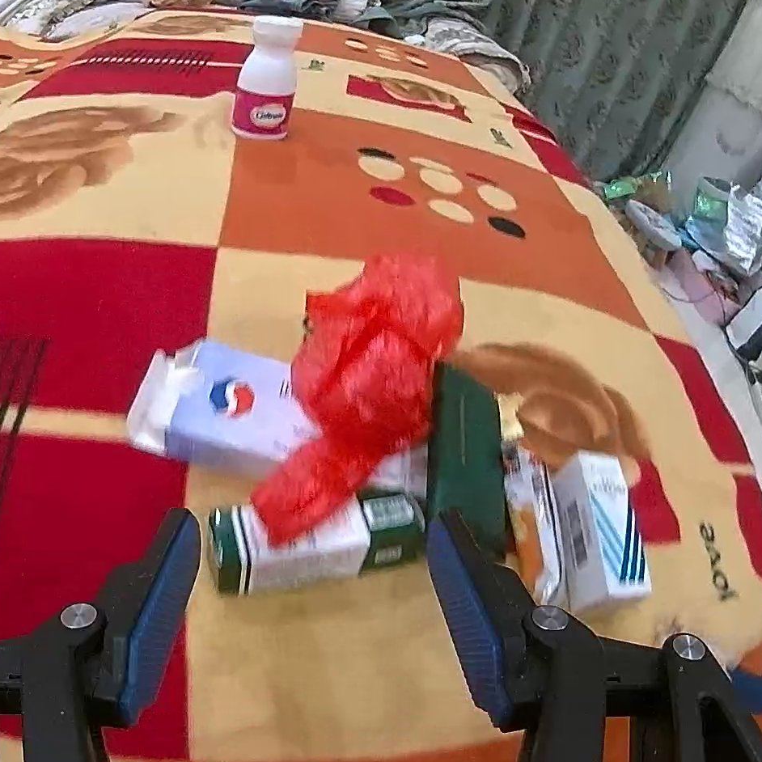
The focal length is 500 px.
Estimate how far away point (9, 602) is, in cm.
14.4
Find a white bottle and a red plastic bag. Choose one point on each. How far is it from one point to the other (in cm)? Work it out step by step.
White bottle: pixel (268, 80), depth ≈ 33.6 cm
Red plastic bag: pixel (375, 343), depth ≈ 16.4 cm
Gap across the image ≈ 24.2 cm
Depth gap = 33.6 - 16.4 = 17.2 cm
Straight-line distance = √(gap across the image² + depth gap²) = √(24.2² + 17.2²) = 29.7 cm
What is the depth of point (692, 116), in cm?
149.6
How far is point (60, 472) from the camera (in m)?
0.18
